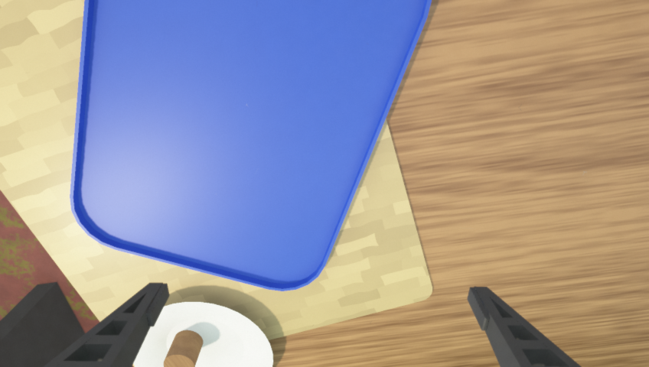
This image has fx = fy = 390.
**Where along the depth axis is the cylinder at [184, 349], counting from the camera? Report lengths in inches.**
About 14.7 in from the camera.

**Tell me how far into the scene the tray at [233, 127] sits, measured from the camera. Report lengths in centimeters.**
About 30.8 cm.

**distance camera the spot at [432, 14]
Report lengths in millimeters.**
About 280 mm from the camera.

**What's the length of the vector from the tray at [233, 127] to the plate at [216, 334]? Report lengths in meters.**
I'd say 0.220 m.

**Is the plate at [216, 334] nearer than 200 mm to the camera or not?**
no

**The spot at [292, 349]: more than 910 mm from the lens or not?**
no

